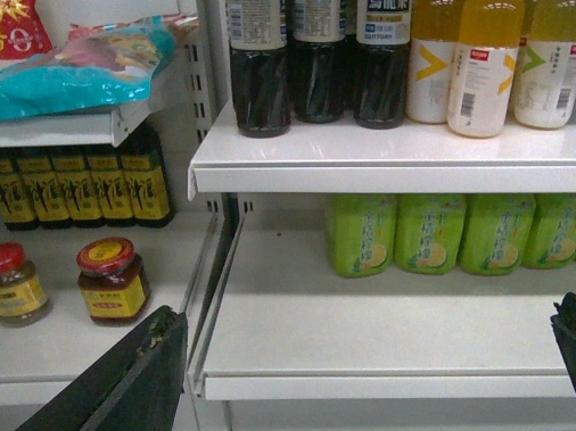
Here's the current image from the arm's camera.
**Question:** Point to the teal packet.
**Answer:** (x=60, y=73)

